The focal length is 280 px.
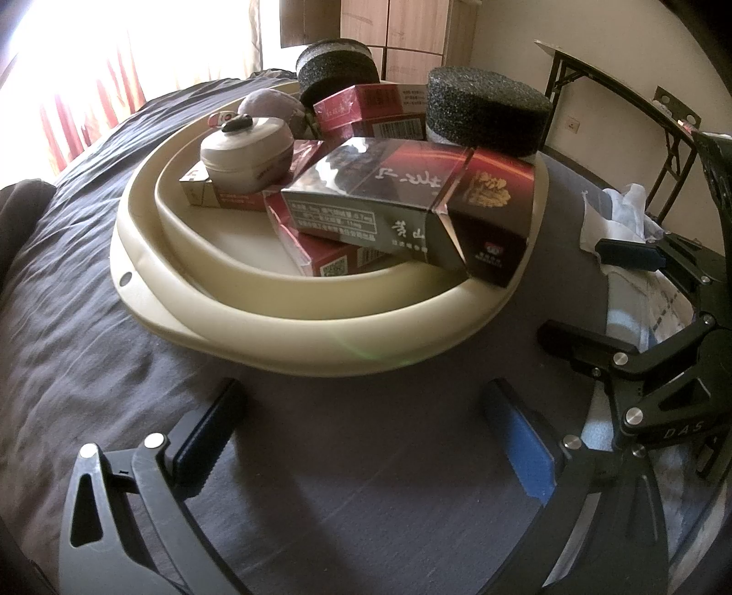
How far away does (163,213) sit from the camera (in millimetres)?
106

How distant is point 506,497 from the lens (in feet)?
0.267

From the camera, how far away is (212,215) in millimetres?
133

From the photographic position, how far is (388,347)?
70mm

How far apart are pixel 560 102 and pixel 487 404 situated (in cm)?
195.7

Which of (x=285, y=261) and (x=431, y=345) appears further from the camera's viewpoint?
(x=285, y=261)

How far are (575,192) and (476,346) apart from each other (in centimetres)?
19.3

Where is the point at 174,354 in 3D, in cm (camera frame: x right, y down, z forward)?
(-8.4, 2.5, 10.4)

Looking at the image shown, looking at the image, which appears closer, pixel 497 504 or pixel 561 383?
pixel 497 504

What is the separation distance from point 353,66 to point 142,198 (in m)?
0.158

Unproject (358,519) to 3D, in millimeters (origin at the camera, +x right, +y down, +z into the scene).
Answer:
(-1, 82, 80)

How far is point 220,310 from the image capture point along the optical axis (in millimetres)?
70

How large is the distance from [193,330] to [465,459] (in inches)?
4.20

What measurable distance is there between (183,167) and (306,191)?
4.92 inches

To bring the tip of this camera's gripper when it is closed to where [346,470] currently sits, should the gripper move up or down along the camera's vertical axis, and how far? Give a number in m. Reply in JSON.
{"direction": "down", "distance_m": 0.029}

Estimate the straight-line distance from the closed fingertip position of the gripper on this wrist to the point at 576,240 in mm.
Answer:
171

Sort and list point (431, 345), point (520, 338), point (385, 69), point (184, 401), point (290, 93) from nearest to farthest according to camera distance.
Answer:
point (431, 345), point (184, 401), point (520, 338), point (290, 93), point (385, 69)

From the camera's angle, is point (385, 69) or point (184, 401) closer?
point (184, 401)

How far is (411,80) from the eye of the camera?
1.228 metres

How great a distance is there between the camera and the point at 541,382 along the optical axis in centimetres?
10.6

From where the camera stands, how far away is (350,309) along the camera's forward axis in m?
0.086

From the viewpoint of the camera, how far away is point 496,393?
0.309ft

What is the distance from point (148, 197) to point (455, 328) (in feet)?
0.578

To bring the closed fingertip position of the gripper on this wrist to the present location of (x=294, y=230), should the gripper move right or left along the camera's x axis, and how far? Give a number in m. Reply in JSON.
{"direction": "left", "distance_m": 0.025}

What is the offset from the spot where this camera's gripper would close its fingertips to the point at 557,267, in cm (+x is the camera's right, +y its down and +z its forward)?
(12.0, -5.3, 1.0)

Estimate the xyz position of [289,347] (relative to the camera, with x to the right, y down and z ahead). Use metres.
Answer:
(-0.018, 0.012, 0.068)

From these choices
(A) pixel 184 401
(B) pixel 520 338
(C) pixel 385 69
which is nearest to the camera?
(A) pixel 184 401
